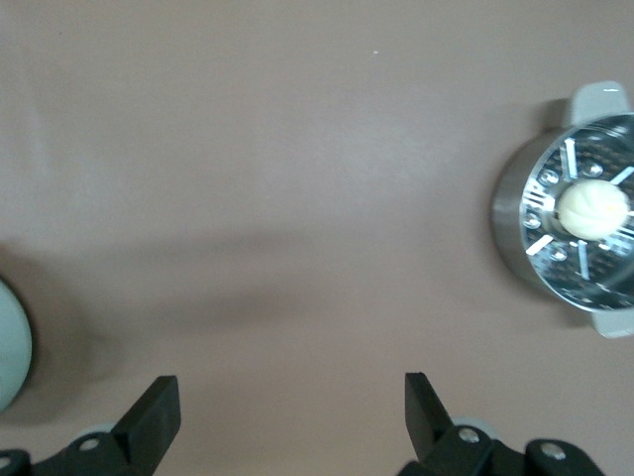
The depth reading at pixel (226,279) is 0.531 m.
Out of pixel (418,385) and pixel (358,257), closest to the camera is pixel (418,385).
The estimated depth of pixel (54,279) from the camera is 0.528 m.
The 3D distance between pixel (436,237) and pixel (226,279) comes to 0.295 m.
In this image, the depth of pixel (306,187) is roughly 0.516 m.
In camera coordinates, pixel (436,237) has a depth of 0.526 m.
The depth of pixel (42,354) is 0.541 m.
